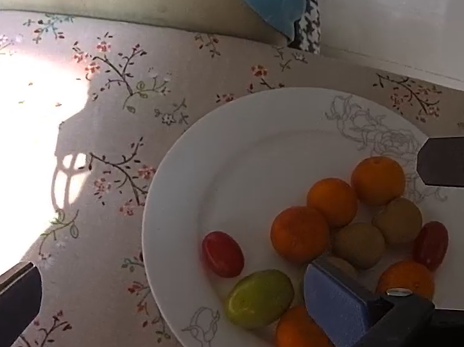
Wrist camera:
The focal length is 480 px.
Q1. To slide the green fruit at (x=260, y=296) away from the orange at (x=332, y=197), which way should I push it, right or left, from the camera's view?
A1. Left.

Q2. Seen from the camera, in which direction would pushing the orange at (x=332, y=197) sideways first bring it nearer to the green fruit at (x=260, y=296): right or left?
A2. Left.

